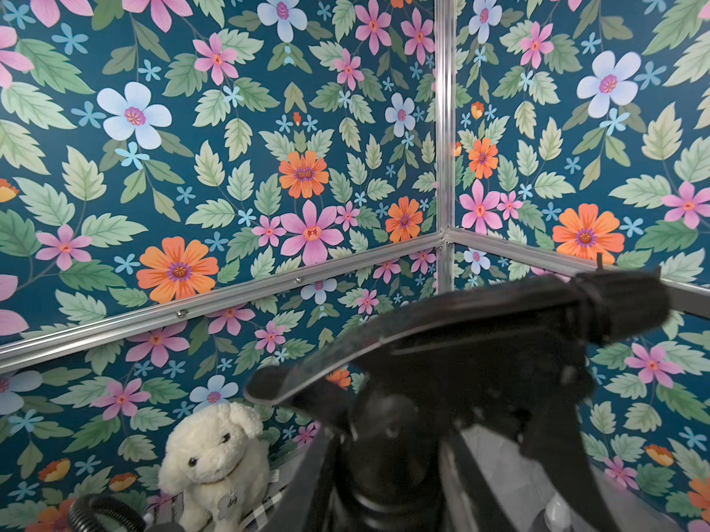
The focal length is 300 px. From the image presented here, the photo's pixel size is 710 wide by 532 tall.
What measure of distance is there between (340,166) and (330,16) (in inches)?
10.12

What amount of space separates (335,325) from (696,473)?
0.693m

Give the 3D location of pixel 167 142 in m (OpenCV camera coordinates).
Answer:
(-0.297, -0.185, 0.497)

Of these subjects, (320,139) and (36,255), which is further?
(320,139)

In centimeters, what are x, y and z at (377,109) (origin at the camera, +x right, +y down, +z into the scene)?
(5.4, -32.6, 65.7)

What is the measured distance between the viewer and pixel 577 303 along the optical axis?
8.4 cm

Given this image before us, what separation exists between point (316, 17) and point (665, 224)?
673 millimetres

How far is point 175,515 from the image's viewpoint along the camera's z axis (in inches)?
24.27

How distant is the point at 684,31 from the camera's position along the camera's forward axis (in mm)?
353

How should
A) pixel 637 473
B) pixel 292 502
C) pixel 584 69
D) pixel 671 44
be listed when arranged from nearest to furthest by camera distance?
pixel 292 502 < pixel 671 44 < pixel 584 69 < pixel 637 473

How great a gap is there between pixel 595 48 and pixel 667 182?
227mm

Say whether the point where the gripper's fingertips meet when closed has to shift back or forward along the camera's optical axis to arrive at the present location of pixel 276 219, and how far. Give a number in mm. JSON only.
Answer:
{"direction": "forward", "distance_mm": 513}

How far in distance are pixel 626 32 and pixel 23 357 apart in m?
0.973

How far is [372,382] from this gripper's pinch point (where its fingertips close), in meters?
0.021

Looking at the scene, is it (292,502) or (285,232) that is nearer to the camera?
(292,502)

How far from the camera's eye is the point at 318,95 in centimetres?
59.0

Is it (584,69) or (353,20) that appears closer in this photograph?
(584,69)

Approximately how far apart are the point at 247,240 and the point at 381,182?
0.325 metres

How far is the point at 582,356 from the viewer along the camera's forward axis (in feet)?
0.299

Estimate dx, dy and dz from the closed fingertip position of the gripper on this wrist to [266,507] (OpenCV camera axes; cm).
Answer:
(-17.2, 37.7, 49.3)

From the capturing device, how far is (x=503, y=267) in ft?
2.253

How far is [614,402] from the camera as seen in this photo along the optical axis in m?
0.537

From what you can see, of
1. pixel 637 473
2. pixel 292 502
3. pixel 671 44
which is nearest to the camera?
pixel 292 502

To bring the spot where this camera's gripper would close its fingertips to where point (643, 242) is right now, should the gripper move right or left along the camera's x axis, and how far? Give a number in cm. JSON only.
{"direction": "right", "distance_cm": 45.0}

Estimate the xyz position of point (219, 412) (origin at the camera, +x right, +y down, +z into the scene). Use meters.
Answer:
(-0.240, 0.245, 0.562)

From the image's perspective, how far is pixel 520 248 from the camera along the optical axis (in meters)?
0.622

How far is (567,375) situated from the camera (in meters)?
0.095
